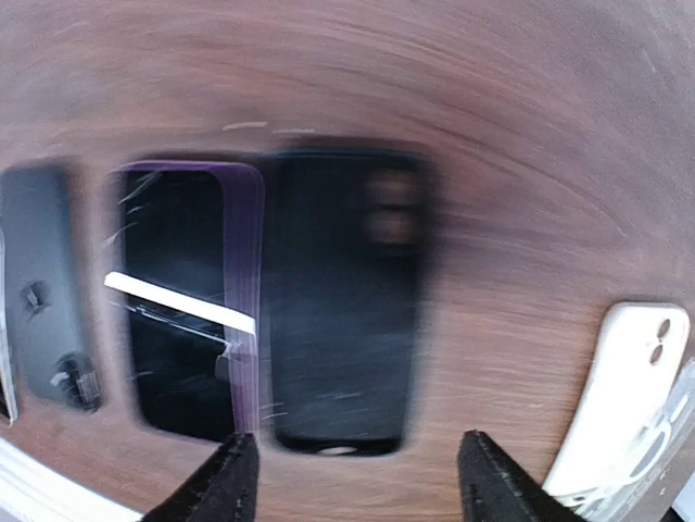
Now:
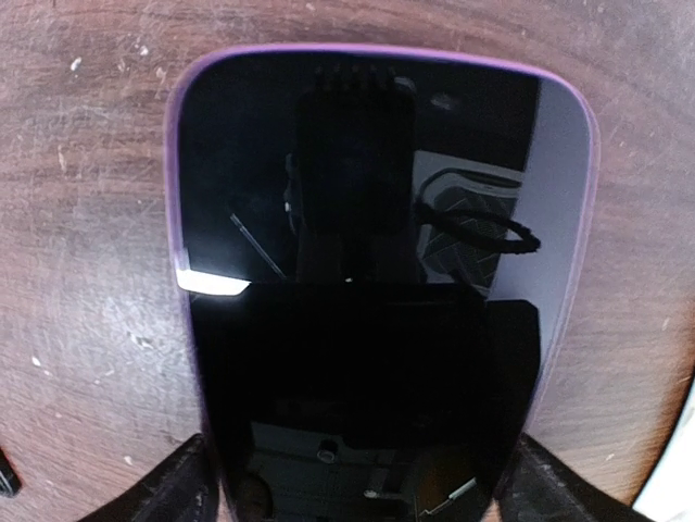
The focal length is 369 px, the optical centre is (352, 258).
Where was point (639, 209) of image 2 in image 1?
[546, 245]
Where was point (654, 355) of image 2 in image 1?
[559, 336]
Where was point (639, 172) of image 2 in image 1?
[547, 225]
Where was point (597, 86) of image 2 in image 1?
[526, 178]
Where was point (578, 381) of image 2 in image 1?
[505, 341]
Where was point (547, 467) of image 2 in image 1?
on the gripper
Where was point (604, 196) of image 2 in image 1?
[523, 236]
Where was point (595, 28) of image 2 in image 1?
[532, 145]
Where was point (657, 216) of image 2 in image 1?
[559, 251]
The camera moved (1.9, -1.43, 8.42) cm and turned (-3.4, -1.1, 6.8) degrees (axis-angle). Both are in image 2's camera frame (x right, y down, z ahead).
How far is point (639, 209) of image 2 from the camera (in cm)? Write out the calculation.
In image 1: (546, 245)
Lens distortion: too large to triangulate
Estimated depth ~ 8.0 cm
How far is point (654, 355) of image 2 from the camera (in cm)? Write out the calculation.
In image 1: (559, 336)
Lens distortion: too large to triangulate
Estimated depth ~ 9.2 cm
